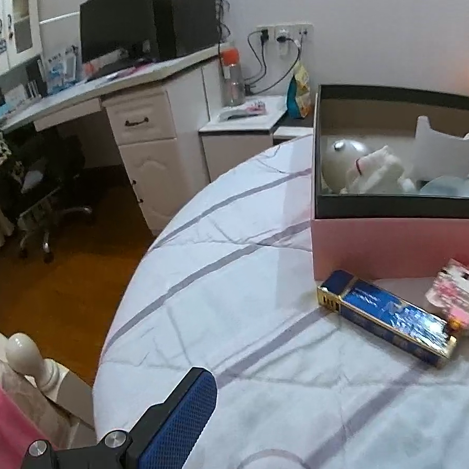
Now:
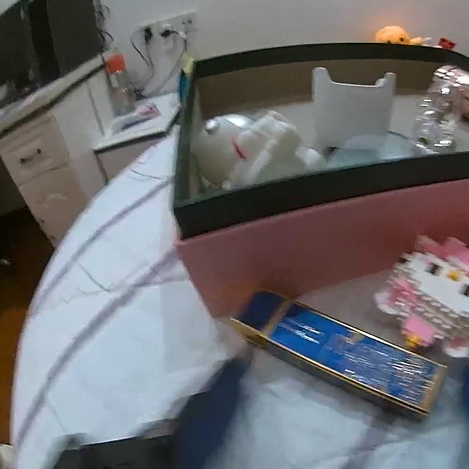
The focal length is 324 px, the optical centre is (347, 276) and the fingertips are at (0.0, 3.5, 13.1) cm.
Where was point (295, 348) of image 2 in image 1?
[360, 307]
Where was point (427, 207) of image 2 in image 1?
out of view
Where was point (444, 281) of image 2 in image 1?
out of view
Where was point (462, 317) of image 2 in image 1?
out of view
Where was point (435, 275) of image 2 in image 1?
[467, 280]
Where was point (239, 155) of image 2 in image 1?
[359, 172]
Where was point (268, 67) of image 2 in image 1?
[380, 102]
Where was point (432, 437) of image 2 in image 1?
[448, 389]
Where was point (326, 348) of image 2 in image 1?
[382, 310]
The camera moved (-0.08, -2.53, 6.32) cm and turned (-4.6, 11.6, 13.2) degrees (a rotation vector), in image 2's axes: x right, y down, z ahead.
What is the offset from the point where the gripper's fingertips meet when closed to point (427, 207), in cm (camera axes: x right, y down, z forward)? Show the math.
Match in image 1: out of view, so can't triangulate
Estimated depth ≈ 12.5 cm
Right of the camera ≈ 3.2 cm
Down from the camera ≈ -2.8 cm
Offset = (right, down, depth) − fingertips = (3.2, -2.8, 12.5) − (0.0, 3.5, 13.1) = (3.2, -6.3, -0.6) cm
If I closed now, would that point be between the fingertips? no
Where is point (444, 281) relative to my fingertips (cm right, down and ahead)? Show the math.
Match in image 1: out of view, so can't triangulate
Estimated depth ≈ 12.7 cm
Right of the camera = (x − centre x) × depth / focal length = (444 − 347) × 12.7 / 324 = 3.8 cm
Down from the camera = (y − centre y) × depth / focal length = (281 − 276) × 12.7 / 324 = 0.2 cm
Offset = (right, down, depth) − fingertips = (3.8, 0.2, 12.7) − (0.0, 3.5, 13.1) = (3.8, -3.3, -0.4) cm
If I closed now, would that point be between the fingertips? no
